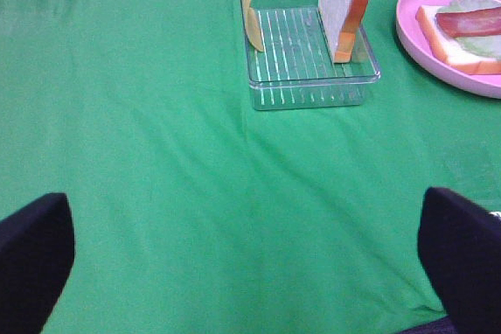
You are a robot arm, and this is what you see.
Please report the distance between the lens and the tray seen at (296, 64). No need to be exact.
about 0.51 meters
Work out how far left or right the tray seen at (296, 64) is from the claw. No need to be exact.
0.07 meters right
